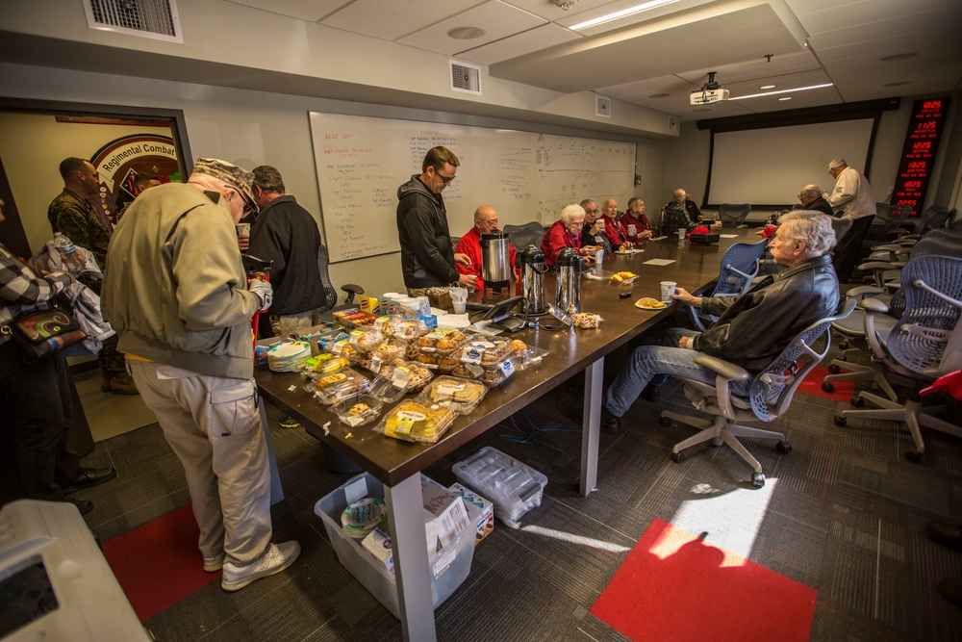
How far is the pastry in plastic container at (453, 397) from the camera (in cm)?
128.5
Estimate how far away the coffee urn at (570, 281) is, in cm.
201.2
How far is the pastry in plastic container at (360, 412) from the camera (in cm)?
125.0
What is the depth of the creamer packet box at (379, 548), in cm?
140.5
